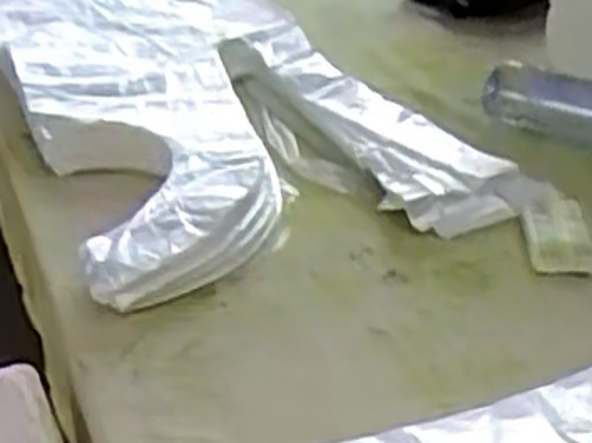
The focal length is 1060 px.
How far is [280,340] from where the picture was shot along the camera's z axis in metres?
0.744

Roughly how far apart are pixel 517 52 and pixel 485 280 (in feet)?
1.599

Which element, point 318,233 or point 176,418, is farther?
point 318,233

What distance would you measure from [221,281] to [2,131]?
1.390 ft

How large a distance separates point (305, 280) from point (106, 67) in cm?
40.4

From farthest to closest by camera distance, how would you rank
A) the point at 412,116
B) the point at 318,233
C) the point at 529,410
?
the point at 412,116
the point at 318,233
the point at 529,410

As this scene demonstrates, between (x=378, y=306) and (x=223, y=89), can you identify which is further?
(x=223, y=89)

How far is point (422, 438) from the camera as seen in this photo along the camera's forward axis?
23.75 inches

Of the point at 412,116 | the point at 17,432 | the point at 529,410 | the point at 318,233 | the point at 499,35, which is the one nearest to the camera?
the point at 529,410

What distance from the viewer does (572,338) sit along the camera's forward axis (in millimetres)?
699

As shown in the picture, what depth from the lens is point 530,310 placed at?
0.733 meters

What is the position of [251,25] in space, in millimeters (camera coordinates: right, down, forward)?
(-48, -213, 1180)

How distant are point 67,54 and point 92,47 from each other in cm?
4.9

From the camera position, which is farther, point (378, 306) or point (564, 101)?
point (564, 101)

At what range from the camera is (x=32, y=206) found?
93.5 centimetres

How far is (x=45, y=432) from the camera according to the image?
0.705 metres

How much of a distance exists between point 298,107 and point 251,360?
417 mm

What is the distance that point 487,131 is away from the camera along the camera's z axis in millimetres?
1060

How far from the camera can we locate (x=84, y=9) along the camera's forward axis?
1304mm

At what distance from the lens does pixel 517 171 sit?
89.5 centimetres

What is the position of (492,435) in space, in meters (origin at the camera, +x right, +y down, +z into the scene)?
(0.113, 0.123, 0.602)

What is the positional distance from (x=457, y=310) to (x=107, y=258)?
0.835ft

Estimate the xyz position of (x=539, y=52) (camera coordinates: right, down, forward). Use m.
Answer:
(0.262, -0.181, 1.155)
